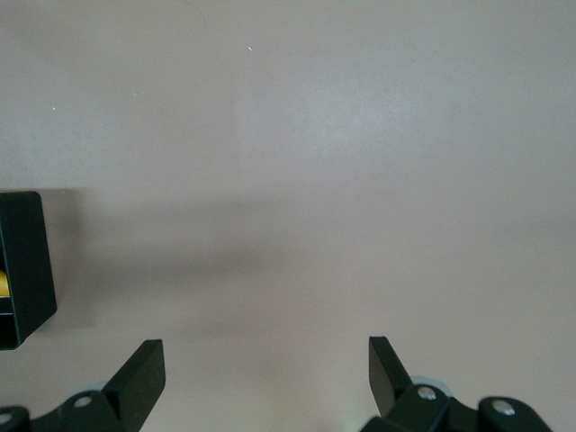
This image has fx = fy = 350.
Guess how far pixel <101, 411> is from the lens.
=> 3.9 inches
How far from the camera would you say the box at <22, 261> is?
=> 20.6 inches
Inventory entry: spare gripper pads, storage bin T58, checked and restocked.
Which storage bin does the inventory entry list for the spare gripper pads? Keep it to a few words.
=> storage bin T58
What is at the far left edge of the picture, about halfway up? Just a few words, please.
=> a black box-like object, partly cut off
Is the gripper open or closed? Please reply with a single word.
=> Open
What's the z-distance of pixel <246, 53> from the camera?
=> 21.7 inches
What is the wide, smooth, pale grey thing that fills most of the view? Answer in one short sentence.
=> It is a plain, slightly shiny flat surface.
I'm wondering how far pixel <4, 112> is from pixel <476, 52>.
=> 30.5 inches
